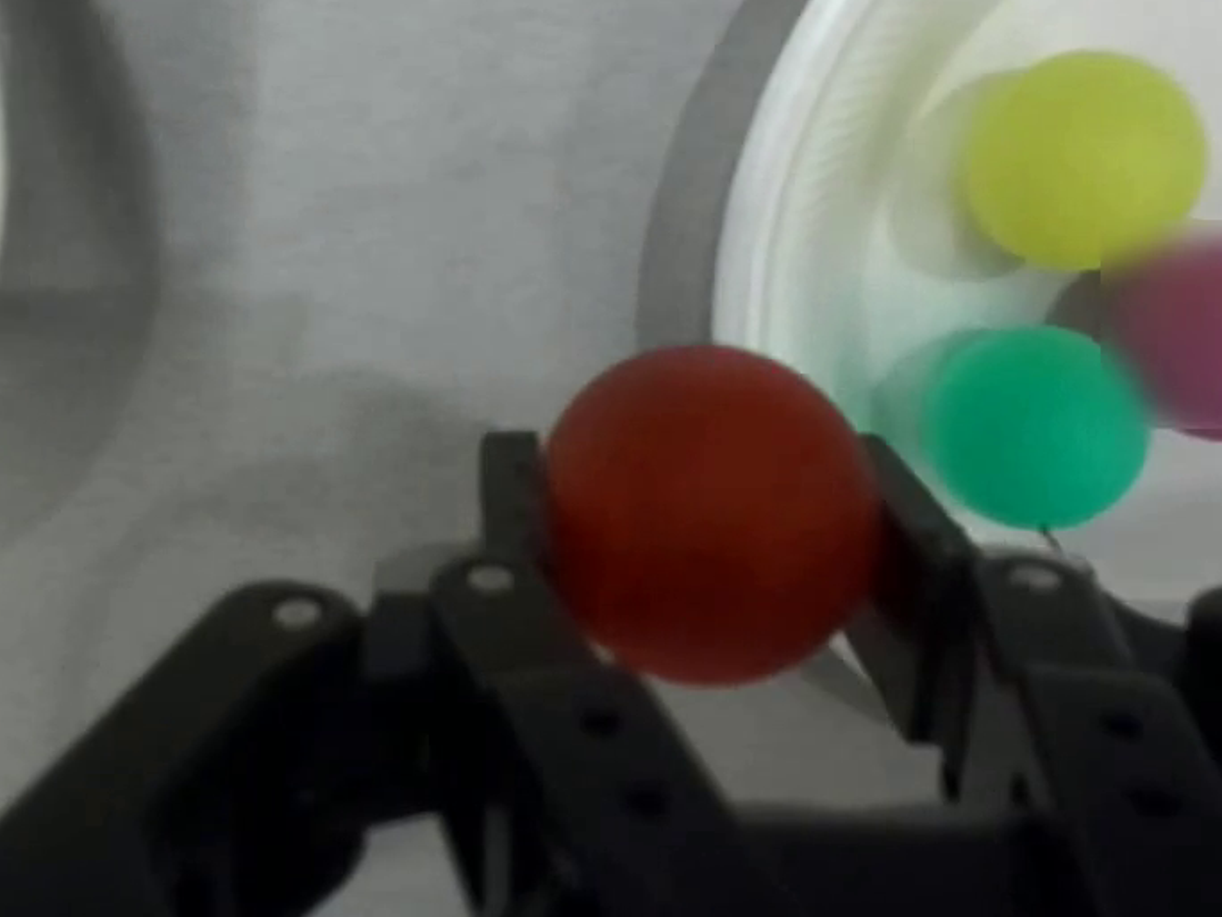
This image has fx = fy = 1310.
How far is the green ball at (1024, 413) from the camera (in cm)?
24.4
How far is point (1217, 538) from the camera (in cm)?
29.2
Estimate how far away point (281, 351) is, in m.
0.276
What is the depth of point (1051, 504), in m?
0.248
